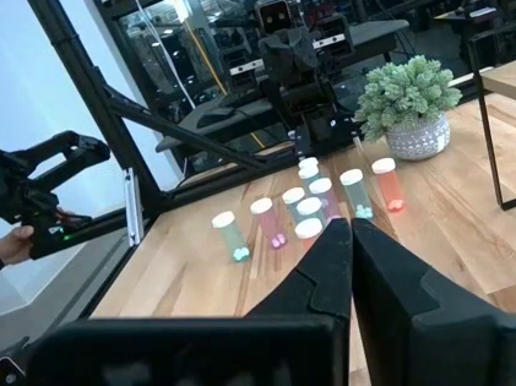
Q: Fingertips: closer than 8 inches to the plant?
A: No.
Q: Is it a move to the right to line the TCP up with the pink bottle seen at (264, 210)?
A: No.
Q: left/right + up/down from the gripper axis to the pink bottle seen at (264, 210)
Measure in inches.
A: Left: 3.0 inches, then down: 6.4 inches.
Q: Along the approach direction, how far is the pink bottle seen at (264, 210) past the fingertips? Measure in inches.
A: 13.2 inches.
